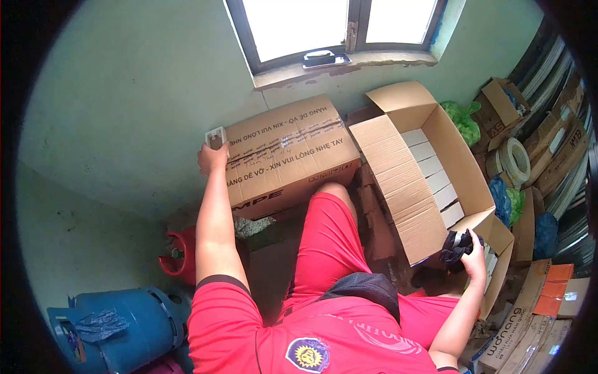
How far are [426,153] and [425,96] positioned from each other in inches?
10.66

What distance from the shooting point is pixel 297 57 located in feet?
1.846

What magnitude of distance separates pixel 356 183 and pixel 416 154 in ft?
1.094

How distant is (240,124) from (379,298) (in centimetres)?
70.0

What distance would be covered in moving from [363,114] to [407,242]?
624 millimetres

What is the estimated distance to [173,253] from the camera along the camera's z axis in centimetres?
62.1

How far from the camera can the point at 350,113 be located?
79.6cm

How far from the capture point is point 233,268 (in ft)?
0.984

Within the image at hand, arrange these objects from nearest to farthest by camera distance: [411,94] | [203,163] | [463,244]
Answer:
[463,244], [203,163], [411,94]

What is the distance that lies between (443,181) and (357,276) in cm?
60.1

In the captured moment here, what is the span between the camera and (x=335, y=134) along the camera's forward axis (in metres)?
0.604

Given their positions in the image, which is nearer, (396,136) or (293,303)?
(293,303)

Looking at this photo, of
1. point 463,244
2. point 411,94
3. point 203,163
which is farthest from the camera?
point 411,94

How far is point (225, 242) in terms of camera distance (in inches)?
14.53

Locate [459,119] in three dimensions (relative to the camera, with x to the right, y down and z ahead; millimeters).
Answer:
(918, -442, 839)

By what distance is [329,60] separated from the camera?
541 millimetres

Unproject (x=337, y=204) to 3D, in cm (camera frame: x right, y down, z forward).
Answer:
(8.0, 3.5, 55.0)

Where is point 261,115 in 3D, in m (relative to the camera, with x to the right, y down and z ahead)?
(-0.174, -0.277, 0.646)

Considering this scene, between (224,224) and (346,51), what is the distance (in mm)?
707

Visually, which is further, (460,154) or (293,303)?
(460,154)

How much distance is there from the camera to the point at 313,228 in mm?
531

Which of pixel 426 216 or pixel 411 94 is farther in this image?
pixel 411 94

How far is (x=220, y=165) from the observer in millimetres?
501
